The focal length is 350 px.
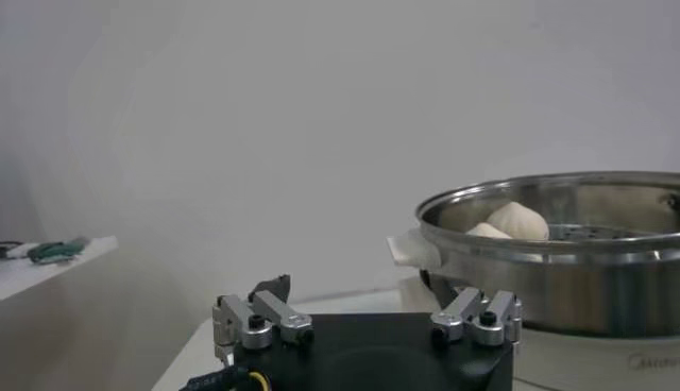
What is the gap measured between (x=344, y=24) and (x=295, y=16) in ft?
0.293

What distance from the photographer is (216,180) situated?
26.81 inches

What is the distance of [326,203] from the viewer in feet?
2.257

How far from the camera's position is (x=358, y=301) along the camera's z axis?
0.685 meters

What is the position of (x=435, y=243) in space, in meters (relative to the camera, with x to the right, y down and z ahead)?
(0.087, 0.043, 0.332)

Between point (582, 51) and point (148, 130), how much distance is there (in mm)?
824

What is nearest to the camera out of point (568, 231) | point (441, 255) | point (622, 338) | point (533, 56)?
point (622, 338)

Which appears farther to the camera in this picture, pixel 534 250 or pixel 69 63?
pixel 69 63

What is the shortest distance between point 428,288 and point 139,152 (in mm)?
604

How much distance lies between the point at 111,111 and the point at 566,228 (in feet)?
2.605

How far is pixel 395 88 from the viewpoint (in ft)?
2.117

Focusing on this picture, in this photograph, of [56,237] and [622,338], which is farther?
[56,237]

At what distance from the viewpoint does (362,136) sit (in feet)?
2.174

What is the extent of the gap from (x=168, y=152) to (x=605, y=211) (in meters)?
0.719

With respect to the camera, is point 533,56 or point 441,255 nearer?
point 441,255

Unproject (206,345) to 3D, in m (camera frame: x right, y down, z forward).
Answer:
(-0.239, 0.256, 0.606)

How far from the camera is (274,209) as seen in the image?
69.1cm

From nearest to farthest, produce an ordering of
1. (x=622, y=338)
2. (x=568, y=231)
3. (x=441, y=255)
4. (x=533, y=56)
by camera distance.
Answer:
(x=622, y=338), (x=441, y=255), (x=568, y=231), (x=533, y=56)

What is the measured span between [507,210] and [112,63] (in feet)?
2.363

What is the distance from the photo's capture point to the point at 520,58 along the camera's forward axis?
0.634 m

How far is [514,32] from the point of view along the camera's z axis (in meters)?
0.626

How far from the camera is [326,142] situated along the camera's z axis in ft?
2.184

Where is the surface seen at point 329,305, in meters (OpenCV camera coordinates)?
(-0.026, 0.208, 0.683)
